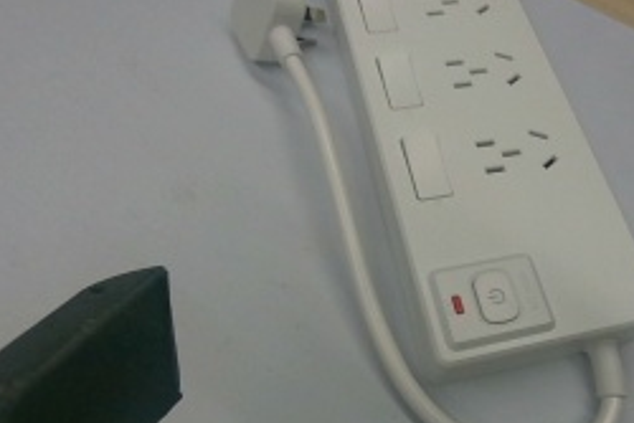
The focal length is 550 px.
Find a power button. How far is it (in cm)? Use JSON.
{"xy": [493, 287], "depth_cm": 18.9}
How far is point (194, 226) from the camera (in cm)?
22.1
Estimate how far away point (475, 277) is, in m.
0.191
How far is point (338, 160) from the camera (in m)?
0.212
